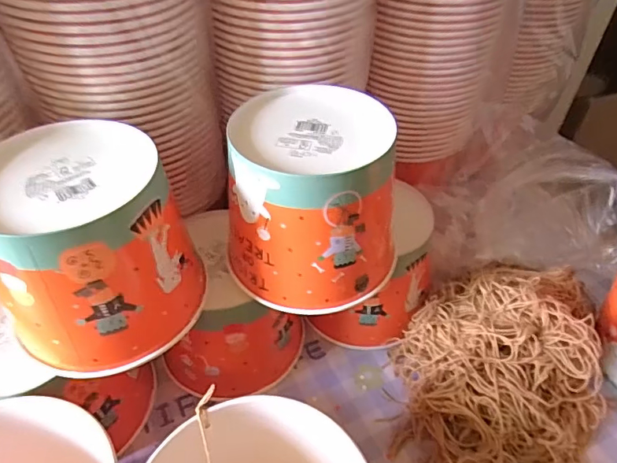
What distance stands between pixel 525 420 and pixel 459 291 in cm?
15.5

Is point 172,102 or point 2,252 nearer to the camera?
point 2,252

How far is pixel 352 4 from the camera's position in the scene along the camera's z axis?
40.3cm

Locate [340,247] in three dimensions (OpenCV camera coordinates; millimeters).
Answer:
(25, 12, 358)

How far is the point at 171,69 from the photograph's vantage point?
1.257 feet

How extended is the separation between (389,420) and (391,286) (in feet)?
0.440

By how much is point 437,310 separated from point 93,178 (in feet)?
1.158

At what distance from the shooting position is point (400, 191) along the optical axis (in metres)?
0.508

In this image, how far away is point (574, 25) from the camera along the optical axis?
22.03 inches

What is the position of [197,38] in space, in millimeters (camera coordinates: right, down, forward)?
(-96, -166, 400)

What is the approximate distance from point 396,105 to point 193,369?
350 millimetres

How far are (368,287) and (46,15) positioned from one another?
32.0 cm

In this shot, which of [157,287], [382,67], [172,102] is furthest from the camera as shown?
[382,67]

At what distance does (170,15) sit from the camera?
0.365 meters

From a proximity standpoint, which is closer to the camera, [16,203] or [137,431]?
[16,203]

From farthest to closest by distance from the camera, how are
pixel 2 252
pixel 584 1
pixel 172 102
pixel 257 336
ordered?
1. pixel 584 1
2. pixel 257 336
3. pixel 172 102
4. pixel 2 252

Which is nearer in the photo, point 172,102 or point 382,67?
point 172,102

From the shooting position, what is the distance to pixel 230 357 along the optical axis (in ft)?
1.463

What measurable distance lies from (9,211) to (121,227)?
7.3cm

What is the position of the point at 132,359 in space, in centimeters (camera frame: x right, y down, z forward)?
(-13.8, 10.0, 36.4)

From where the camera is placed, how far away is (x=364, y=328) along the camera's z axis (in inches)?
20.09

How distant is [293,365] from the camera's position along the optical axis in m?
0.513

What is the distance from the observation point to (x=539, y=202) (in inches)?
22.18
